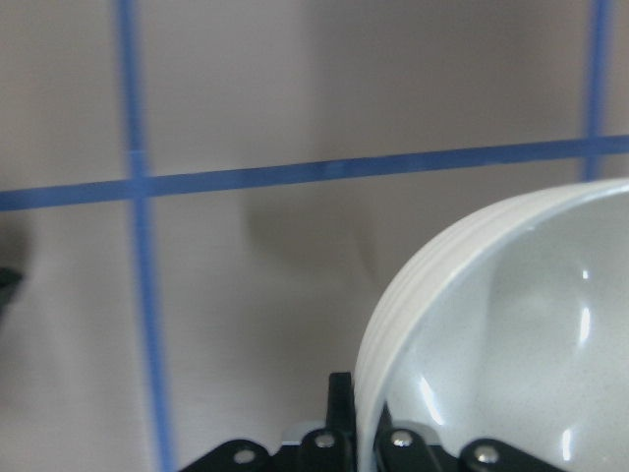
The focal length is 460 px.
The surface at (261,362) closer than 460mm to the lens? Answer yes or no.
Answer: Yes.
I need to know which of the surface at (3,191) and the surface at (466,225) is farther from the camera.
Answer: The surface at (3,191).
How much more remote from the camera is the surface at (7,52) than the surface at (371,359) in millimetres?
Answer: 60mm.
How far away from the viewer does the surface at (464,195) sit in millimetres?
Answer: 252mm.
Does the surface at (337,116) fall at a range of less than 400mm from the camera? Answer yes or no.
Answer: Yes.
how far between the surface at (337,116) and the surface at (466,225)
Report lengths in millimetres.
Answer: 111mm.
Any idea how far the surface at (261,362) is from the surface at (371,359) in millimetres?
Answer: 122mm.
